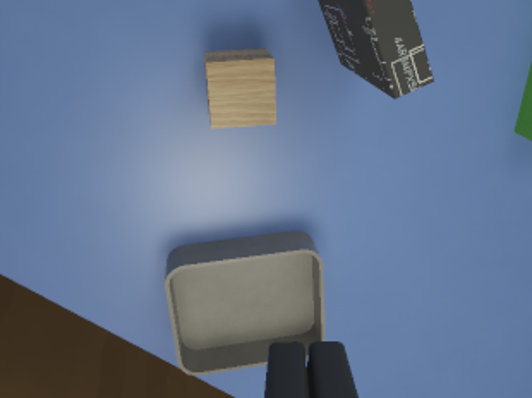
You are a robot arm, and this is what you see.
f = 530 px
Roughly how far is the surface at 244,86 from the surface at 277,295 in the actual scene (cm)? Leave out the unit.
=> 17.1
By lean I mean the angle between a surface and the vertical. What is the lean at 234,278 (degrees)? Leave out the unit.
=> 90
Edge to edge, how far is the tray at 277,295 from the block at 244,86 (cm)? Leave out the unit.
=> 9.2
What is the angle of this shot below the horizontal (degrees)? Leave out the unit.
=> 64
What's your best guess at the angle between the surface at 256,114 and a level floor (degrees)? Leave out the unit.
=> 0
